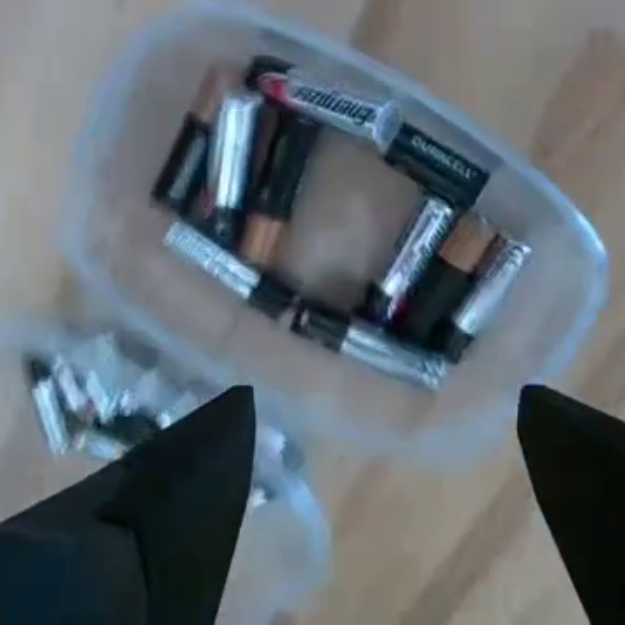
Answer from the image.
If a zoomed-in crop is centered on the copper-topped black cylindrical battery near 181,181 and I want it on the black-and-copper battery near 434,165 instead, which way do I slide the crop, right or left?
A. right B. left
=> A.
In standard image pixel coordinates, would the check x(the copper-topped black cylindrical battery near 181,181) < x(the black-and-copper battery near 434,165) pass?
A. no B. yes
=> B.
